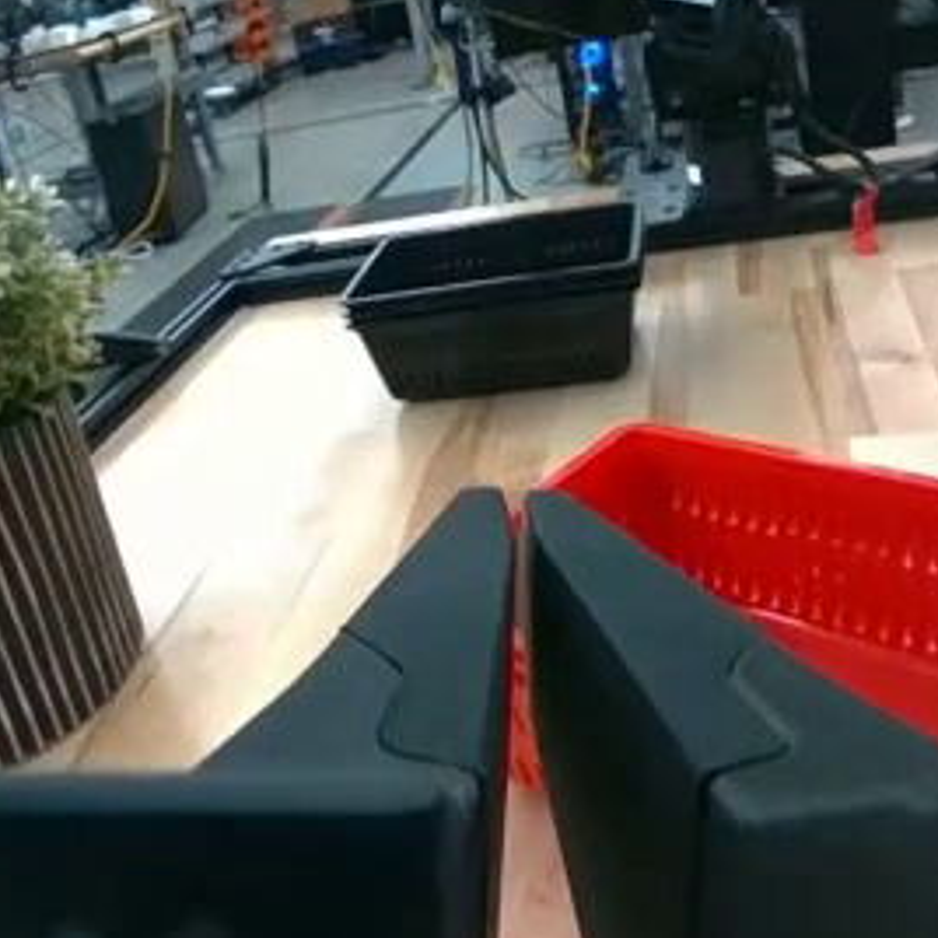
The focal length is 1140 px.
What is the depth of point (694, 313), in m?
0.578
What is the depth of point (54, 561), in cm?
40.6
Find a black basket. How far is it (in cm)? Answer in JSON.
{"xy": [491, 306], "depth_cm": 54.4}
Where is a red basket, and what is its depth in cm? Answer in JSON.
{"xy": [936, 586], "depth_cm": 31.3}
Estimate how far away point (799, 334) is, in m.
0.527
